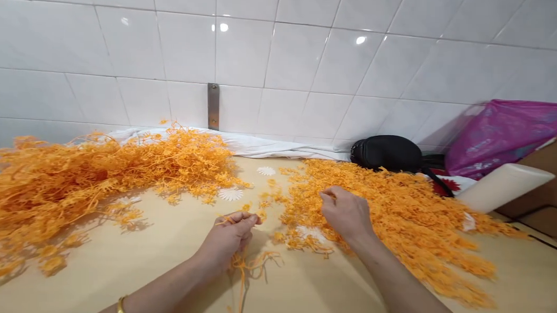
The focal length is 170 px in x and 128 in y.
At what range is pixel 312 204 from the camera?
391 mm

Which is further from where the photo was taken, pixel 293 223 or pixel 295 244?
pixel 293 223

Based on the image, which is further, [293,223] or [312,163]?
[312,163]

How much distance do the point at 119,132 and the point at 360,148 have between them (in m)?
0.814

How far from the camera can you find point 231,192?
390mm

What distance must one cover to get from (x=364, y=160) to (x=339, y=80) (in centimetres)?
35.4

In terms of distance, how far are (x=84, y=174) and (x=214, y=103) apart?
0.416 metres

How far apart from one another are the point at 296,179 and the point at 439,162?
0.629 meters

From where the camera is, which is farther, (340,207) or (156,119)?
(156,119)

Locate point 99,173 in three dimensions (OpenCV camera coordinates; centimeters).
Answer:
(-39.6, 5.0, 29.7)

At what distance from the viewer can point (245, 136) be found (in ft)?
1.900

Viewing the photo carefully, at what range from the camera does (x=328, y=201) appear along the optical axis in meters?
0.303

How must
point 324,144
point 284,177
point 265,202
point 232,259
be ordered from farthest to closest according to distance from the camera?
point 324,144 > point 284,177 > point 265,202 > point 232,259

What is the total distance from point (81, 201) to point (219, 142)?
32.8 cm

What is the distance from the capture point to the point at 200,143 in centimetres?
44.8

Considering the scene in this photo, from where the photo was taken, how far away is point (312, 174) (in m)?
0.541

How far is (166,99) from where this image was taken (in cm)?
46.9

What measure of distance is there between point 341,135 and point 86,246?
774mm

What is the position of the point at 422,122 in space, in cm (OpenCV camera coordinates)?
(51.2, -16.8, 71.4)

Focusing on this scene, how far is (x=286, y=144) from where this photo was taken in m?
0.608

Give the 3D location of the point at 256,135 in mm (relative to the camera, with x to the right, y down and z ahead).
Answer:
(-82, -101, 597)

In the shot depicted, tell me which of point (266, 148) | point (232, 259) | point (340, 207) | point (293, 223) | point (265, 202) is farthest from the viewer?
point (266, 148)

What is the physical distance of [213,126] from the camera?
562mm
